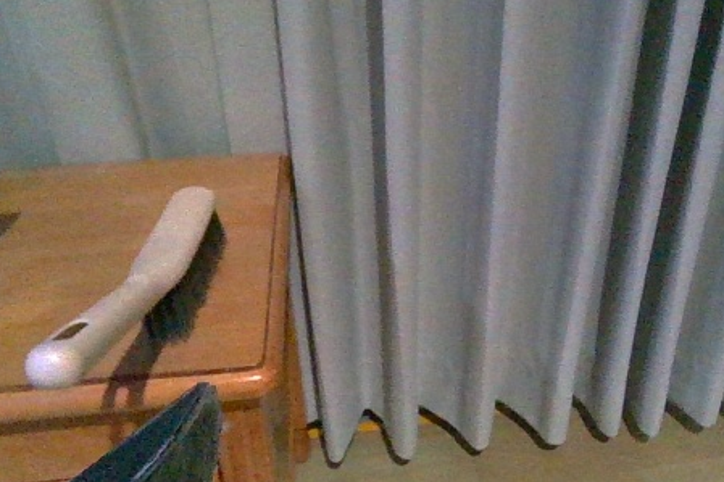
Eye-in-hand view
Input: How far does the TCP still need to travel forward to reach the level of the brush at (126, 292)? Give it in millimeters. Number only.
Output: 241
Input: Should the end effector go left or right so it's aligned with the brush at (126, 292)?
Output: left
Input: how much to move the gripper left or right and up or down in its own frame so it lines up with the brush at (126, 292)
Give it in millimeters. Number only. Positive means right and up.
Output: (-184, -133)
